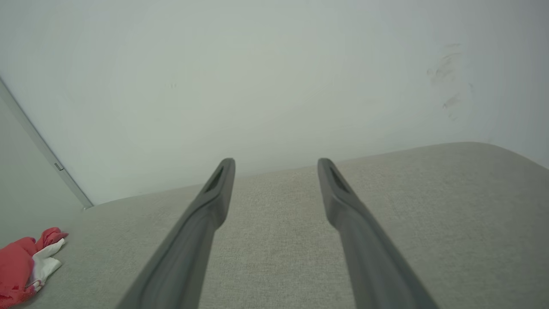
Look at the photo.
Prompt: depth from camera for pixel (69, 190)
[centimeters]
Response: The camera is 84.9 centimeters from pixel (69, 190).

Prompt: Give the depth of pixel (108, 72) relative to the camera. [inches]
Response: I'd estimate 25.1 inches.

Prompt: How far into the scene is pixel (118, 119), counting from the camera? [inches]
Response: 27.7 inches or so.

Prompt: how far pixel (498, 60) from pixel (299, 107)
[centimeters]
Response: That's roughly 51.6 centimeters.

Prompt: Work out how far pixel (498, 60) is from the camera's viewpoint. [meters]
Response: 0.495 meters from the camera.

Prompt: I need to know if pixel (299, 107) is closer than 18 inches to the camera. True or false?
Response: False.

